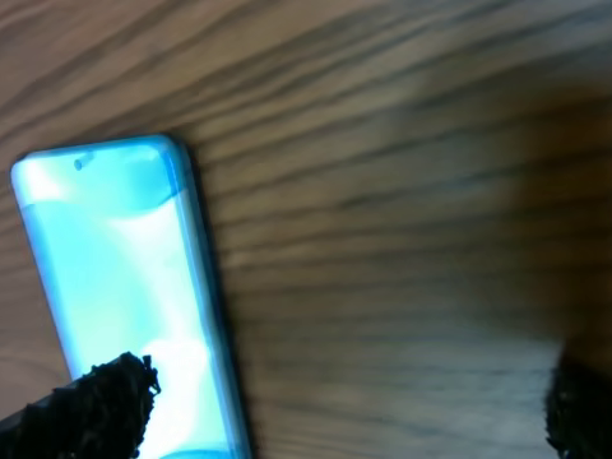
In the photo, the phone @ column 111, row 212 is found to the left of the gripper.
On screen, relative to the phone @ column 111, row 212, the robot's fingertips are lower.
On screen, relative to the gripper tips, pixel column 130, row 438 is lower.
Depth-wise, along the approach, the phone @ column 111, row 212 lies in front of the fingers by 38 mm.
